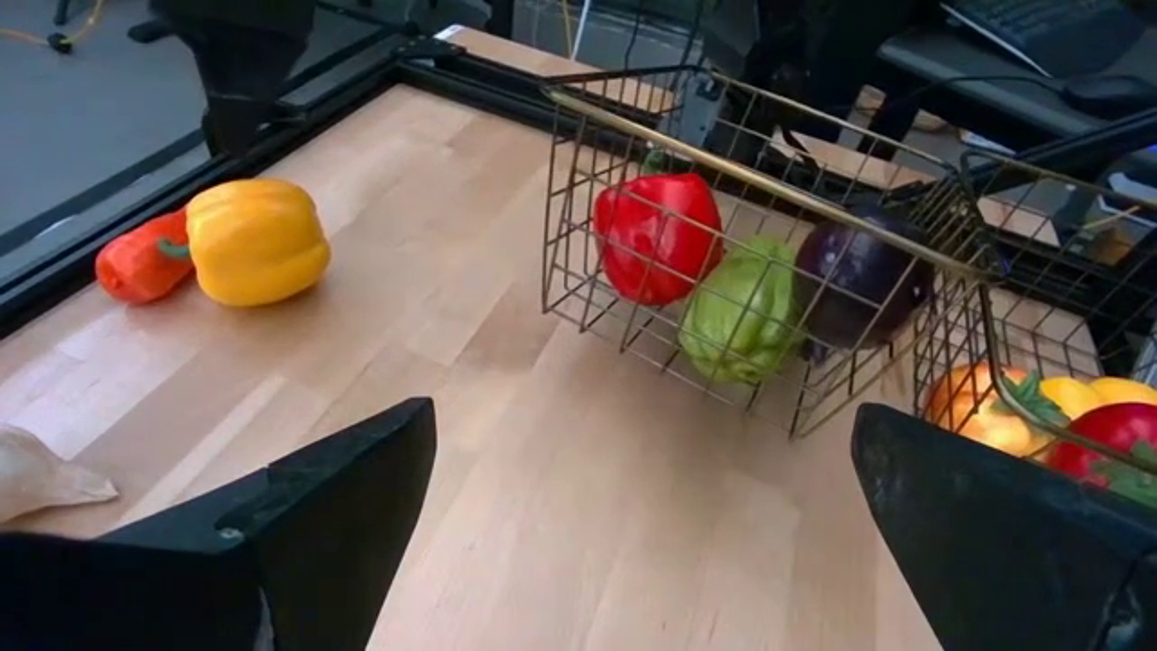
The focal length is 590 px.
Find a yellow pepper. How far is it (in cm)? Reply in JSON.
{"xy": [259, 246], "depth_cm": 34.4}
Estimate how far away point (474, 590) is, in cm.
28.4
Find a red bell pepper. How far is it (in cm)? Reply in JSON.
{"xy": [660, 245], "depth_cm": 33.5}
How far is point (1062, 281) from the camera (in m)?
0.530
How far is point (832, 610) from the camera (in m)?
0.304
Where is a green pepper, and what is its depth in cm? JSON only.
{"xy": [736, 317], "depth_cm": 33.6}
